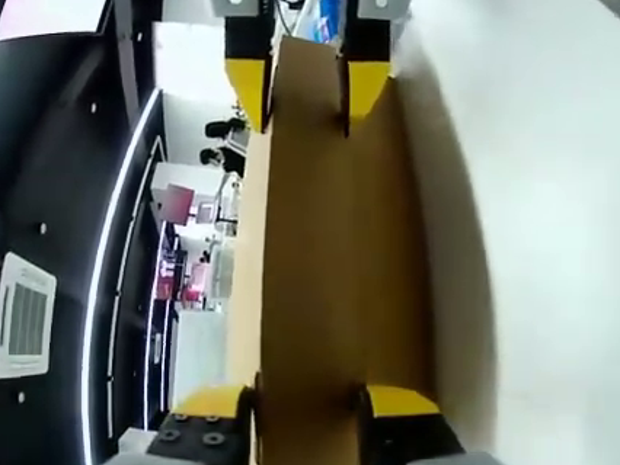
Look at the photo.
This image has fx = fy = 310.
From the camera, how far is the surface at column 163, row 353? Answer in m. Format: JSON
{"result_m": 4.36}
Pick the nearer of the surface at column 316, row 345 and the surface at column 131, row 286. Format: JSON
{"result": "surface at column 316, row 345"}
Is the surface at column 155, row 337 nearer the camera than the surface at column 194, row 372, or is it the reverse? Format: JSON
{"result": "surface at column 194, row 372"}
